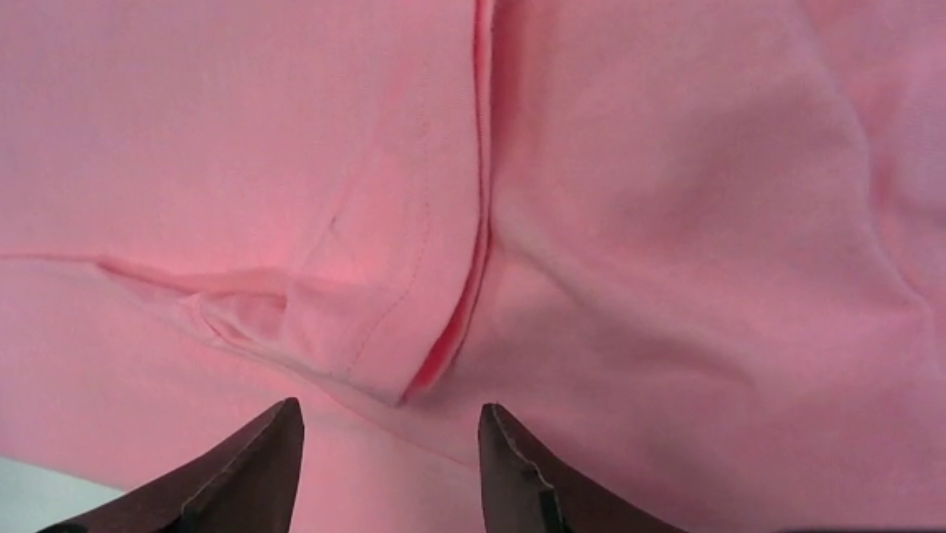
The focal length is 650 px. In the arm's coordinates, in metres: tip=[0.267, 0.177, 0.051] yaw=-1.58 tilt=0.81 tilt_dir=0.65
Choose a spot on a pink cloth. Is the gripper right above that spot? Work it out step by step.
Pink cloth: at (212, 184)
Going straight down, the gripper lands at: (460, 380)
Error right in the image ≈ -0.090 m
Error up in the image ≈ 0.050 m
Image right, in the arm's axes = (cos(yaw), sin(yaw)) = (cos(-1.58), sin(-1.58)) = (-0.009, -1.000)
Image up, in the arm's axes = (-sin(yaw), cos(yaw)) = (1.000, -0.009)
Move = error right × image right + error up × image up = -0.090 × (-0.009, -1.000) + 0.050 × (1.000, -0.009) = (0.051, 0.090) m
Goal = tip + move = (0.267, 0.177) + (0.051, 0.090) = (0.318, 0.267) m
Length of the move = √(0.051² + 0.090²) = 0.103 m
Lined up (within 0.02 m)? 0.103 ≥ 0.02, so no
